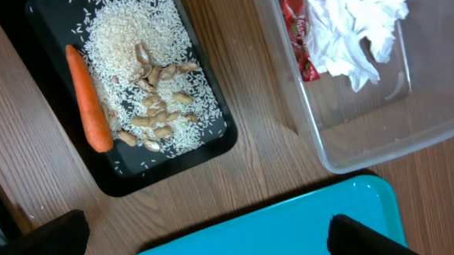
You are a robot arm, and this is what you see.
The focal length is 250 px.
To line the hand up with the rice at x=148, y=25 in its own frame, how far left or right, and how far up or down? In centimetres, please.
The in-plane displacement from the gripper axis to the rice at x=148, y=25 amounts to 7.3 centimetres to the left and 5.7 centimetres up.
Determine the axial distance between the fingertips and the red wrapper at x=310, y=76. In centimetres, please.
The red wrapper at x=310, y=76 is 20.2 centimetres ahead.
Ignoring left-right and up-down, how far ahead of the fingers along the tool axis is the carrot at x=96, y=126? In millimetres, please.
211 millimetres more.
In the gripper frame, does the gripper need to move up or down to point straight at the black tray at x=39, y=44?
You'd move up.
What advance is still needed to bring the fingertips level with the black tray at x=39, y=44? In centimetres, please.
I'd say 24.7 centimetres.
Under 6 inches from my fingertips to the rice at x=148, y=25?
no
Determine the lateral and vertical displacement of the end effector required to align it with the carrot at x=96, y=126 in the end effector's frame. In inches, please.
The gripper should go 5.5 inches to the left and 2.2 inches down.
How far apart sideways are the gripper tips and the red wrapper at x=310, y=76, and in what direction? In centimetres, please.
It's 10.9 centimetres to the right.
